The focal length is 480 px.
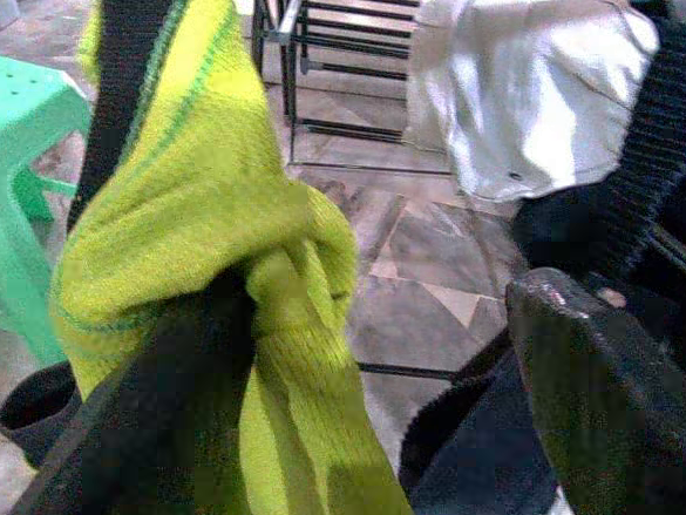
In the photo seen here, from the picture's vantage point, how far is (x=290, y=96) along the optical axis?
1.024 meters

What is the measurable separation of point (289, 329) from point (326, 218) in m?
0.021

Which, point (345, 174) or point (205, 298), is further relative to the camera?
point (345, 174)

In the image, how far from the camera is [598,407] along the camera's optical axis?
0.218 ft

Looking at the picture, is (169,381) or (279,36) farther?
(279,36)

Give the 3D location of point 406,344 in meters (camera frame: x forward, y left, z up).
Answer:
(0.824, -0.110, -0.150)

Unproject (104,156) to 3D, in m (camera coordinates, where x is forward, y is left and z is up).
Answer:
(0.094, 0.047, 0.020)

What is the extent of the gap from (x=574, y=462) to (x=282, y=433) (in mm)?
51

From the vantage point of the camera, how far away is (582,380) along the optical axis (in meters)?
0.071

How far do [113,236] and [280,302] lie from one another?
2.8cm

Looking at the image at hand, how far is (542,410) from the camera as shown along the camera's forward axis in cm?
8.4

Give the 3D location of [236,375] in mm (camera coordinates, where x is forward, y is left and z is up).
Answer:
(79, 18, -20)

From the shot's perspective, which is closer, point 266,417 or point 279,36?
point 266,417

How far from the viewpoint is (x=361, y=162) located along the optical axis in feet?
3.579

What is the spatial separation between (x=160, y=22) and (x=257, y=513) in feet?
0.324

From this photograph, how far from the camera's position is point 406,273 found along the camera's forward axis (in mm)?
911

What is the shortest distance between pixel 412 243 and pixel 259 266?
894 millimetres

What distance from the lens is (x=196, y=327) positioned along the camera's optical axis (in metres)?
0.067

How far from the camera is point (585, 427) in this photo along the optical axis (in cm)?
7.0

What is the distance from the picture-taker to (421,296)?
0.885 metres

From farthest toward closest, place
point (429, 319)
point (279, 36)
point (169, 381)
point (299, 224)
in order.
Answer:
point (429, 319) → point (279, 36) → point (299, 224) → point (169, 381)

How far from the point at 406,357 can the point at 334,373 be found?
0.748 metres

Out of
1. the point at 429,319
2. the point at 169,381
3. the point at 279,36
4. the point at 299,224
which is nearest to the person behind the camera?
the point at 169,381
